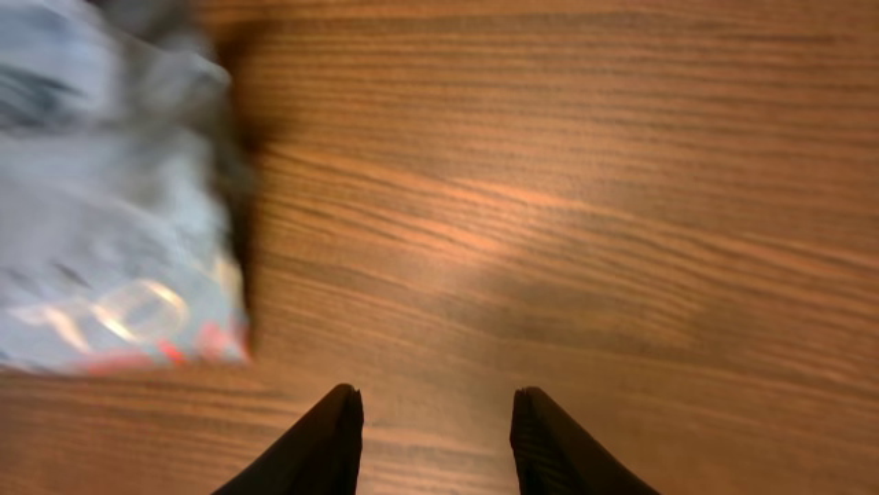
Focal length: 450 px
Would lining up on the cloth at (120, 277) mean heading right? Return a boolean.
false
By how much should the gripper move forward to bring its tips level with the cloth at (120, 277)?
about 0.177m
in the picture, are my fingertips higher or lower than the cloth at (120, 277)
lower
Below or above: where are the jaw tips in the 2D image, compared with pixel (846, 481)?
above
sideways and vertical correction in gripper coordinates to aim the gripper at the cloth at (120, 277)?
0.204m left and 0.065m down
